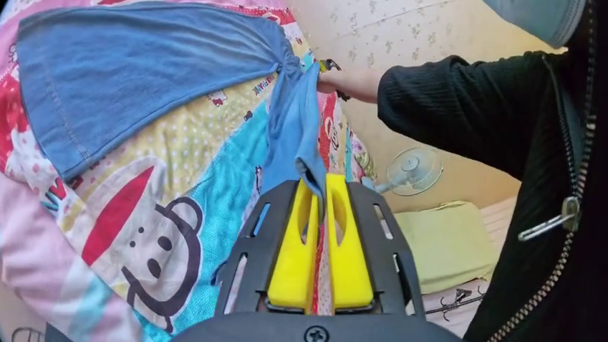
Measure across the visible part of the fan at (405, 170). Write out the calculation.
Physical size: about 32.4 cm
Edges: (399, 154), (415, 194)
Size in the image = sqrt((415 - 399)^2 + (194 - 154)^2) = 43 px
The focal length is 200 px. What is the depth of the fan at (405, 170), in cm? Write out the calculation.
Distance = focal length * physical size / size in the image = 200 * 32.4 / 43 = 150.7 cm
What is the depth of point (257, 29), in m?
0.62
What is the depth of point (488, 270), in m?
1.68
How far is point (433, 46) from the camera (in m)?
1.17
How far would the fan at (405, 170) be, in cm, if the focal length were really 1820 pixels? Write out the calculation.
Distance = focal length * physical size / size in the image = 1820 * 32.4 / 43 = 1371.3 cm
